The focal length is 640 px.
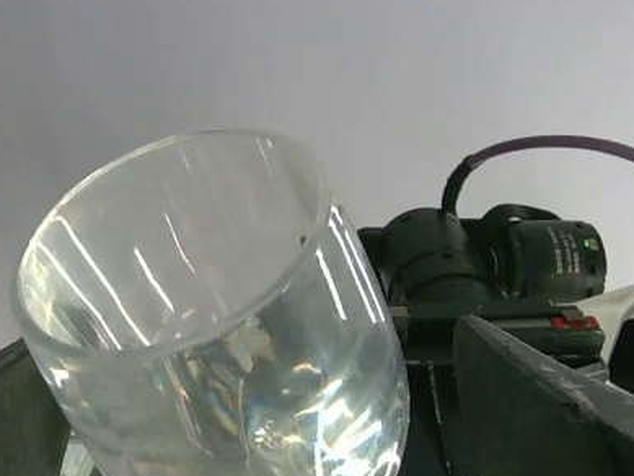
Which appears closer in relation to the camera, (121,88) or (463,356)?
(463,356)

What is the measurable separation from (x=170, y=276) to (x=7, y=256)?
0.80 metres

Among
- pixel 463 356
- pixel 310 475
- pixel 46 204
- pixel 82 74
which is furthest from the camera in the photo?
pixel 46 204

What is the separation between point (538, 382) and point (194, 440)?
5.7 centimetres

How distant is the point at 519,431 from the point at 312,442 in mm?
35

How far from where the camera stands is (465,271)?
330 millimetres

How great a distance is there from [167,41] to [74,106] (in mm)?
143

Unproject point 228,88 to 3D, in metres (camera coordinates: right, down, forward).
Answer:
(-0.107, -0.181, 0.766)

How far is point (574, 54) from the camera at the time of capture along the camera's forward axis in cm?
76.6

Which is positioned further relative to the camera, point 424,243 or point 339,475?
point 424,243

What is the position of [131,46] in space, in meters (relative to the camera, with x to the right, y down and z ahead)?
(-0.222, -0.228, 0.743)

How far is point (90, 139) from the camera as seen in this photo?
781mm

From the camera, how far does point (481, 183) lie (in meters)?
0.82

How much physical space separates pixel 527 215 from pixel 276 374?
1.022 feet

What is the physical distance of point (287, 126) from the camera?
30.88 inches

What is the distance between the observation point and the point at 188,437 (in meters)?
0.10

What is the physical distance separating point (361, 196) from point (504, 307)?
0.54 meters

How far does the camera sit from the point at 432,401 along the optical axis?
27.1 centimetres

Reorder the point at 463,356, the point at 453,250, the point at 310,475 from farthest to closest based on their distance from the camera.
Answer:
the point at 453,250, the point at 463,356, the point at 310,475

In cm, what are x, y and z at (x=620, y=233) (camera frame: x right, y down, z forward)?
(39.1, -0.5, 84.8)

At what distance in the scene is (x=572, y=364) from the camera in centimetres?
28.2

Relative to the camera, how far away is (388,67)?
0.76m

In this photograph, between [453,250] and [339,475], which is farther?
[453,250]
